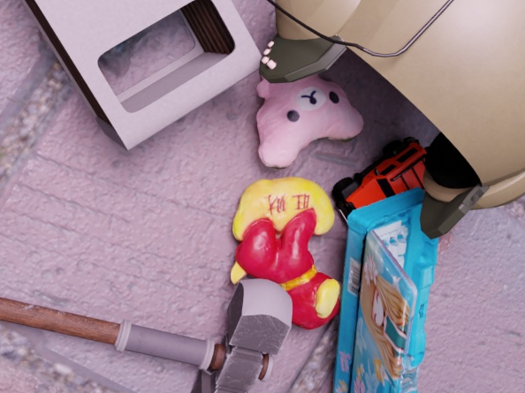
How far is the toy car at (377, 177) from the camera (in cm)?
73.0
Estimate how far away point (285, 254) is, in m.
0.660
